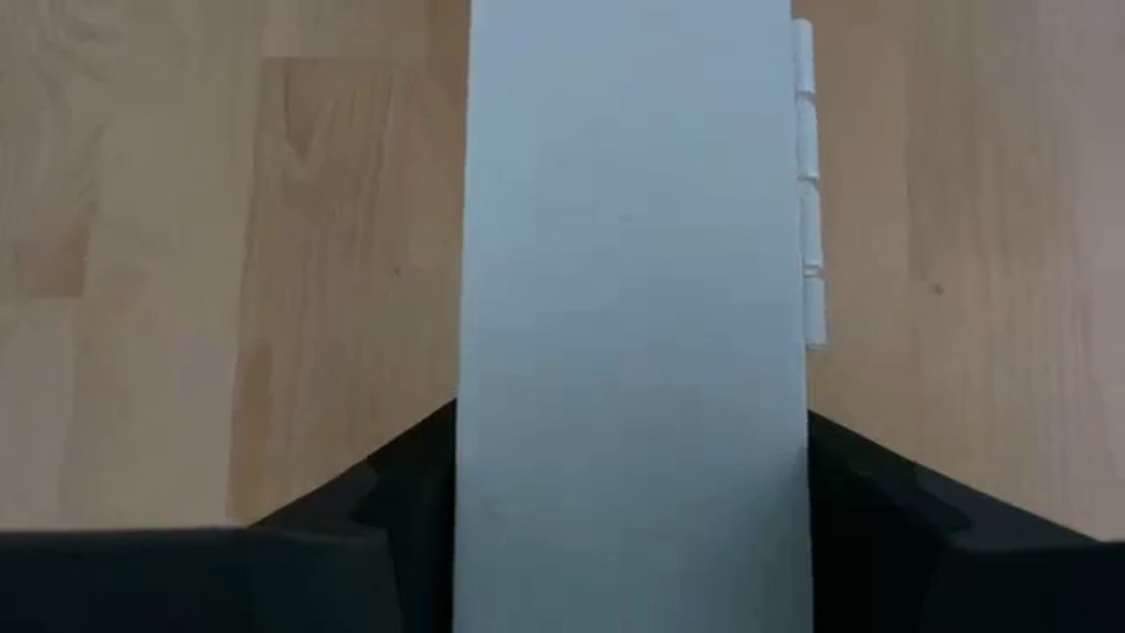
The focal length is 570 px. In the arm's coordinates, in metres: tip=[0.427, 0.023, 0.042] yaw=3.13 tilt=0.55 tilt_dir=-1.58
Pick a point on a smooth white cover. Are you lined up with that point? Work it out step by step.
Smooth white cover: pixel (626, 229)
Spot straight below the gripper: (624, 415)
Error right in the picture ≈ -0.002 m
Error up in the picture ≈ 0.026 m
Picture right, in the arm's axes = (cos(yaw), sin(yaw)) = (cos(3.13), sin(3.13)) = (-1.000, 0.012)
Picture up, in the arm's axes = (-sin(yaw), cos(yaw)) = (-0.012, -1.000)
Move = error right × picture right + error up × picture up = -0.002 × (-1.000, 0.012) + 0.026 × (-0.012, -1.000) = (0.002, -0.026) m
Goal = tip + move = (0.427, 0.023) + (0.002, -0.026) = (0.429, -0.003) m
Distance to move = √(0.002² + (-0.026)²) = 0.026 m
Lined up (within 0.02 m)? 0.026 ≥ 0.02, so no
